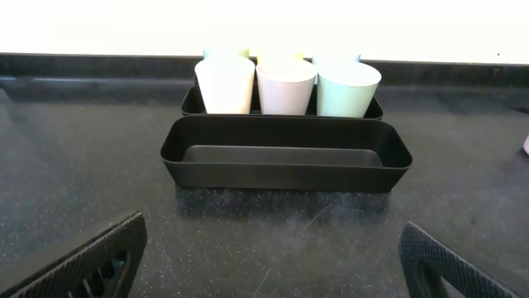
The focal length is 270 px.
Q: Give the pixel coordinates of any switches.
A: No switches visible.
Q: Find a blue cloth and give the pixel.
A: Not in this picture.
